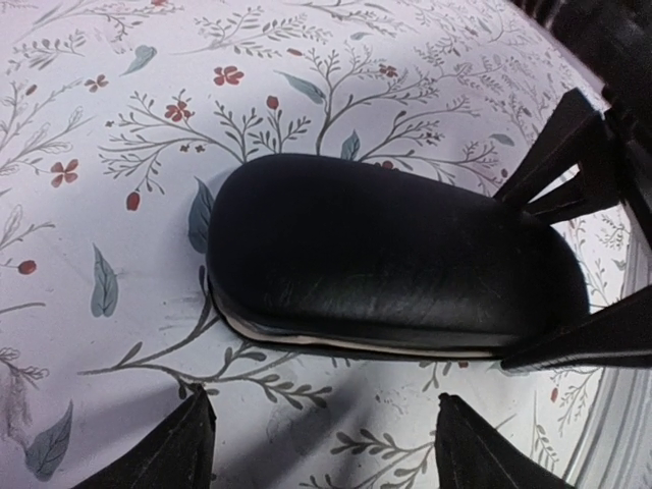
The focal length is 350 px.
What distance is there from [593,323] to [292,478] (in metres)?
0.11

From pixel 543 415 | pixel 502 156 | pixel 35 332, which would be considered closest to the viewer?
pixel 35 332

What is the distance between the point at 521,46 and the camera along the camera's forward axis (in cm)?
34.0

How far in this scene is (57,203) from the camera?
108 millimetres

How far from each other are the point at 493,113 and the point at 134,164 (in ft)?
0.78

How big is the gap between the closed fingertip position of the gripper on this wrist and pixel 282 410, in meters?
0.02

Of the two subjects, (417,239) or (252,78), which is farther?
(252,78)

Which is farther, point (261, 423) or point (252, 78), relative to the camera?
point (252, 78)

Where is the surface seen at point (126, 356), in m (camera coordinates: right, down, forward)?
(-0.064, 0.038, 0.097)

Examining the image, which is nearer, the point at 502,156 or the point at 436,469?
the point at 436,469

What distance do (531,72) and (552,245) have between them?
0.30 m

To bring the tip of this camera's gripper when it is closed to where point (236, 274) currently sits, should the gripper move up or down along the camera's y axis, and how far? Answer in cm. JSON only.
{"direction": "up", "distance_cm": 4.3}

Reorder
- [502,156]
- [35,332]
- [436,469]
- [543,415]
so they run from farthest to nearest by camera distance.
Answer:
[502,156] > [543,415] > [436,469] > [35,332]

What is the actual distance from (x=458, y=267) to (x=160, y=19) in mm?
210

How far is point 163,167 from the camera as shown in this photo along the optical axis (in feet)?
0.42

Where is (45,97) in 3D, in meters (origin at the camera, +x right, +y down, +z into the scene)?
(-0.137, -0.070, 0.123)

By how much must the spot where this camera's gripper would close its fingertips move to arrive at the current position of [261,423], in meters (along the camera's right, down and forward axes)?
(-0.021, 0.009, 0.009)

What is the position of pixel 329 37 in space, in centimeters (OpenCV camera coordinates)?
(0.4, -13.3, 20.2)

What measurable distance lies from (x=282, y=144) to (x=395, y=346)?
0.10m

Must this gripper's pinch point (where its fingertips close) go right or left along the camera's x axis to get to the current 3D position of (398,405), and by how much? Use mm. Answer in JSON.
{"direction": "right", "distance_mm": 28}

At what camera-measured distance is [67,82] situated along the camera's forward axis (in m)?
0.13

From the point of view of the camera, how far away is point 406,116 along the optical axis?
189 millimetres

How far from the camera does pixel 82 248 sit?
0.11m

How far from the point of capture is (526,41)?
1.185 feet

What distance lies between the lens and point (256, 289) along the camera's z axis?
83mm

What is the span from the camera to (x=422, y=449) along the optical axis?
11.3cm

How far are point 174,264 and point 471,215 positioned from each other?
10.5 centimetres
